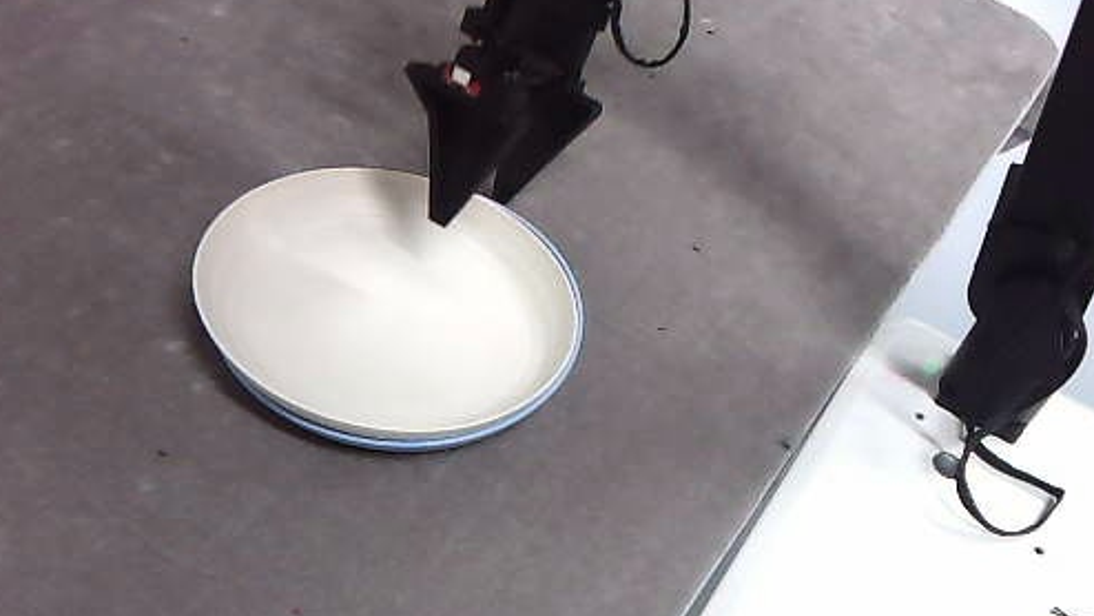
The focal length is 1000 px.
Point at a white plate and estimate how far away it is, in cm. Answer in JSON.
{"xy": [384, 329], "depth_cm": 56.2}
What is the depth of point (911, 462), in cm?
58.9
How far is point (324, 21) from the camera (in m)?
0.732
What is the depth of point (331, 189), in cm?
59.2
